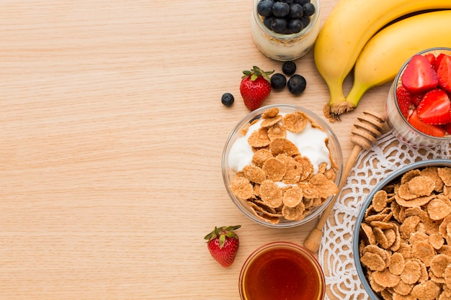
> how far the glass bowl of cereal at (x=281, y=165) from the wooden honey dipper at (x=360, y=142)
8.9 cm.
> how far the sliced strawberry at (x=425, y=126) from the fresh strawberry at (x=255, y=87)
16.6 cm.
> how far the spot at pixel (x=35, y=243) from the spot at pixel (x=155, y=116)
18.2 cm.
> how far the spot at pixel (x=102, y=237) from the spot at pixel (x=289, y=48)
27.1 cm.
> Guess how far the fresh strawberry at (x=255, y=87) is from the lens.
72.0 cm.
